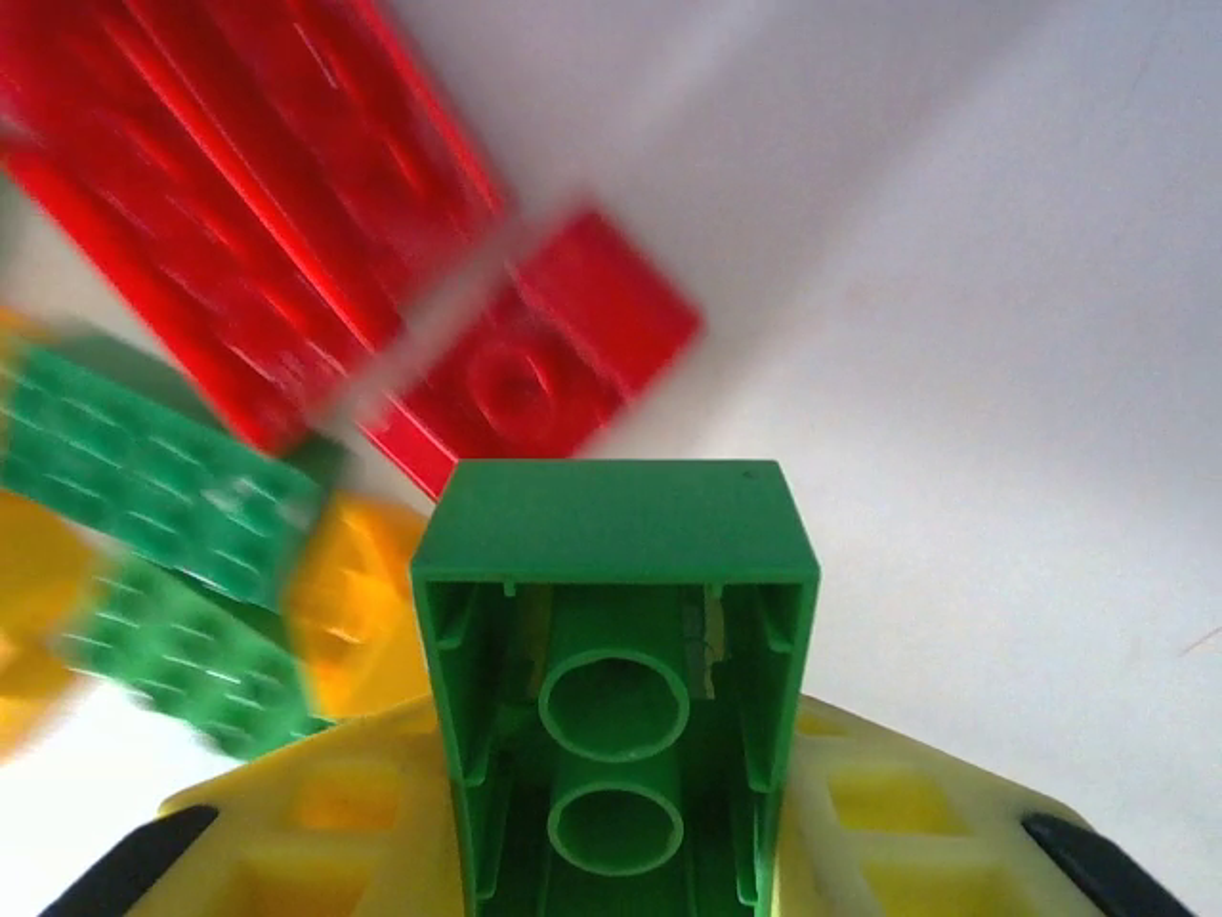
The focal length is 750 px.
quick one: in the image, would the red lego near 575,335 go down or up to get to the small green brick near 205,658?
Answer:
Down
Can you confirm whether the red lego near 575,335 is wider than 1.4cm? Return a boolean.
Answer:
True
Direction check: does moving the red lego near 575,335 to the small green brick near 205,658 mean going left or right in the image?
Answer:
Left
